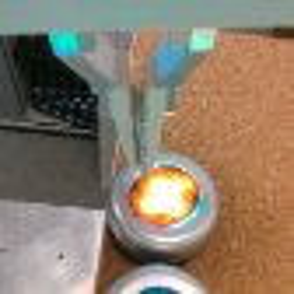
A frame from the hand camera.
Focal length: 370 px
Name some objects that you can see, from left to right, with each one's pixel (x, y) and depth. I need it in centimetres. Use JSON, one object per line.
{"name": "silver metal plate", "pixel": [43, 246], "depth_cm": 67.2}
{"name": "round silver container", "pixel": [152, 243], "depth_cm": 20.8}

